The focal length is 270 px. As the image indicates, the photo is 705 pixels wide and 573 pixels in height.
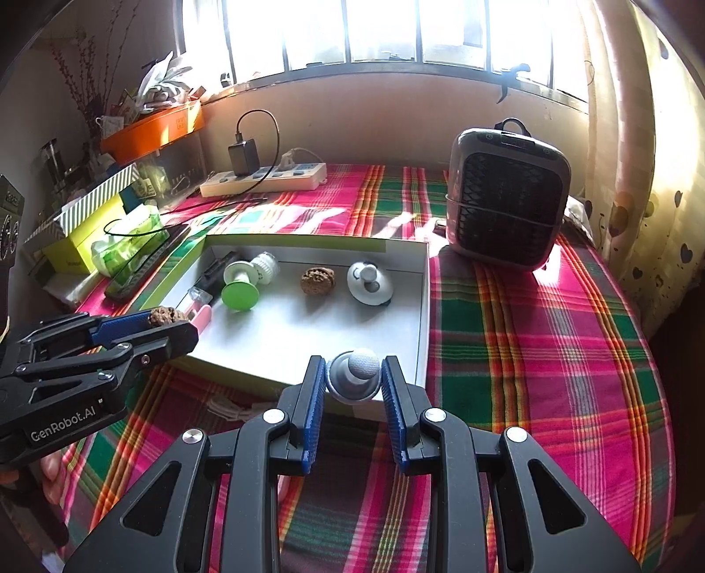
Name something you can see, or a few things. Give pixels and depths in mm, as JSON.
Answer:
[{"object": "grey knob", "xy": [355, 381], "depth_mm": 105}]

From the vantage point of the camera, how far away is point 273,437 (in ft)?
0.23

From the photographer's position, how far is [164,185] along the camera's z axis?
0.46 metres

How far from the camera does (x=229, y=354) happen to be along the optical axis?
0.651 feet

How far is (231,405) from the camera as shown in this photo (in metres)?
0.16

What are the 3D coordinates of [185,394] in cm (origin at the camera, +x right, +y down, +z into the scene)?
(-12.9, 7.7, 17.2)

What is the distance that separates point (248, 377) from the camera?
0.490ft

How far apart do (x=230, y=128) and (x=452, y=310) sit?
2.078 ft

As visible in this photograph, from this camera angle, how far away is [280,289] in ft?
0.81

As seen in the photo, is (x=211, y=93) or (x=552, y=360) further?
(x=211, y=93)

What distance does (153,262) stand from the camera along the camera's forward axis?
0.967 ft

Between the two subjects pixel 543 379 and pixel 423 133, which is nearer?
pixel 543 379

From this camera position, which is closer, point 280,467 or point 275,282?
point 280,467

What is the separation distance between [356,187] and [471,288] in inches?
10.57

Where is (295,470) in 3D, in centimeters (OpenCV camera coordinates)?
(-1.6, 5.0, 6.5)

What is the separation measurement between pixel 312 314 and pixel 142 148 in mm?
525

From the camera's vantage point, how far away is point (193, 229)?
0.36 m

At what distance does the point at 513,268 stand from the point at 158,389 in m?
0.35
